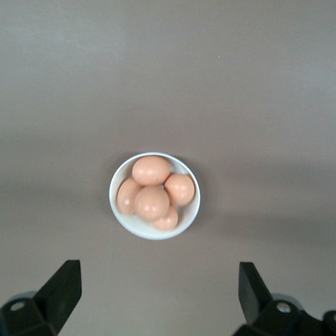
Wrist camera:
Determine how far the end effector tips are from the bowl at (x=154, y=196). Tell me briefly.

The straight-line distance between the gripper tips and the bowl at (x=154, y=196) is 17.4 centimeters.

